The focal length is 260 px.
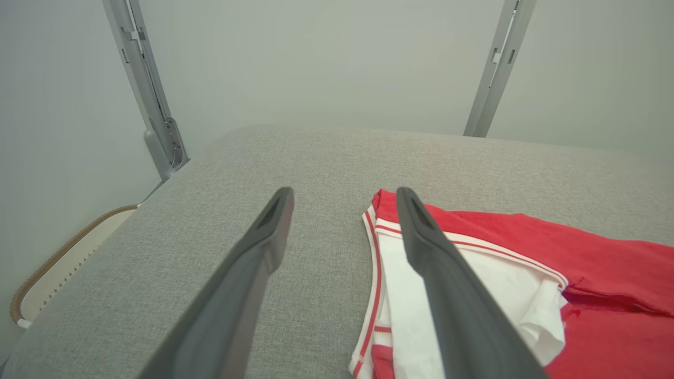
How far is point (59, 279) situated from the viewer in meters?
0.465

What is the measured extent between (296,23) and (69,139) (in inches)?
23.18

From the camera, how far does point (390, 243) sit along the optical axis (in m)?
0.237

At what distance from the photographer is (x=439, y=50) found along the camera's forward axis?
2.278 ft

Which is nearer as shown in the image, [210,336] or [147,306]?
[210,336]

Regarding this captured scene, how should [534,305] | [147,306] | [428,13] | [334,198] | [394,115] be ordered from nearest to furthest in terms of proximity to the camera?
[534,305] < [147,306] < [334,198] < [428,13] < [394,115]

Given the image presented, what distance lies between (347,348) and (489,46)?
799mm

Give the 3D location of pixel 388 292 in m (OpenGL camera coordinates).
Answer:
(0.040, -0.087, -0.200)

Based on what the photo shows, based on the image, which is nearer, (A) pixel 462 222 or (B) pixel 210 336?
(B) pixel 210 336

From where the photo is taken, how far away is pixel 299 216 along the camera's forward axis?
29.2 cm

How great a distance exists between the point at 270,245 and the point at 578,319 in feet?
0.840

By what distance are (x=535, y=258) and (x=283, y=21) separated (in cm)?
75.9

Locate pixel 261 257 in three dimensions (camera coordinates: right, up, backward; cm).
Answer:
(-2.2, -2.2, -7.5)

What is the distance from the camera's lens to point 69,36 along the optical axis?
1.601ft

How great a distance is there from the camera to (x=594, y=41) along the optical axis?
637 mm

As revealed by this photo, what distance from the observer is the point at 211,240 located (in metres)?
0.266

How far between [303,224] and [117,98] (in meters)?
0.670

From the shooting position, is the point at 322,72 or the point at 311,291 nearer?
the point at 311,291

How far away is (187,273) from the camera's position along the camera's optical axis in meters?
0.235

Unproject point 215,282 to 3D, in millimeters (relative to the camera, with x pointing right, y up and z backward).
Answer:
(-31, -26, -65)

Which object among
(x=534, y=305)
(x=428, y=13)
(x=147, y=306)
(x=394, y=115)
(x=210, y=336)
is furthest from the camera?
(x=394, y=115)

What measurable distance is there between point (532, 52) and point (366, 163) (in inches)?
25.47

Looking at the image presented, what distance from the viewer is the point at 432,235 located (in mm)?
80
